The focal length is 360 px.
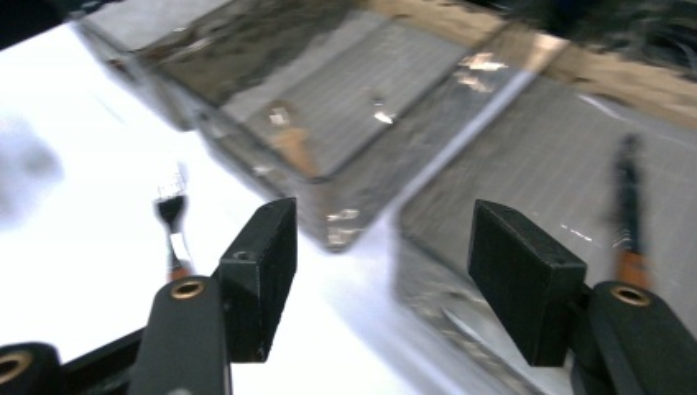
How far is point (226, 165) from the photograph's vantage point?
0.898 ft

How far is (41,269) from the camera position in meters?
0.239

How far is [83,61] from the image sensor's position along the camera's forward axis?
38.7 cm

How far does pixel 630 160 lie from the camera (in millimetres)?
247

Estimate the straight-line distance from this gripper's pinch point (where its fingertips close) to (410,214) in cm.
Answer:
4.0

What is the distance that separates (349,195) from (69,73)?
14.76 inches

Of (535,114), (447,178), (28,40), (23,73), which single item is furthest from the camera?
(28,40)

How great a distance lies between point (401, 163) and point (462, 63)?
67mm

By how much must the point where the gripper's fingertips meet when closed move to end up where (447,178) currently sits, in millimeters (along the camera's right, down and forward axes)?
(38, -15, 56)

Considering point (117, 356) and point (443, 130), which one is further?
point (443, 130)

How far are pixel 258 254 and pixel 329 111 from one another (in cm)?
24.5

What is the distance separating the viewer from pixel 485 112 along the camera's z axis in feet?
0.938

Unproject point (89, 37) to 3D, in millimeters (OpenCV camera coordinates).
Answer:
(-218, -135, 299)

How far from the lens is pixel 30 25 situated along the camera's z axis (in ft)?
1.447

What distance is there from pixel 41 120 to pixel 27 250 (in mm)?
152

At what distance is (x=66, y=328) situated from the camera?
0.698 ft

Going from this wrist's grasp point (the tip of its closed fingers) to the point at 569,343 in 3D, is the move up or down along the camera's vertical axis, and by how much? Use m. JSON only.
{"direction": "down", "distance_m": 0.022}

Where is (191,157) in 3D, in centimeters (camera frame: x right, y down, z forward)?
(-12.6, -3.2, 28.7)

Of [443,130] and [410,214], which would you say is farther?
[443,130]

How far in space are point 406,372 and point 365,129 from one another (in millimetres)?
178

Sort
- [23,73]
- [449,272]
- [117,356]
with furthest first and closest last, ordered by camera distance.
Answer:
1. [23,73]
2. [449,272]
3. [117,356]

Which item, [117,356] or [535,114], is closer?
[117,356]

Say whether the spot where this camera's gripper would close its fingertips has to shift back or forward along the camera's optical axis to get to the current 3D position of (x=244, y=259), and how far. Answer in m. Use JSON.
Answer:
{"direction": "back", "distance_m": 0.042}

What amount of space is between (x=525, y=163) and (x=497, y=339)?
150 mm

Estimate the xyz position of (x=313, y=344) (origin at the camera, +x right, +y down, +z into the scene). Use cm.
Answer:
(-1.9, 8.0, 19.5)

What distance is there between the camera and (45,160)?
0.989 ft

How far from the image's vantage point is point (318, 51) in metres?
0.349
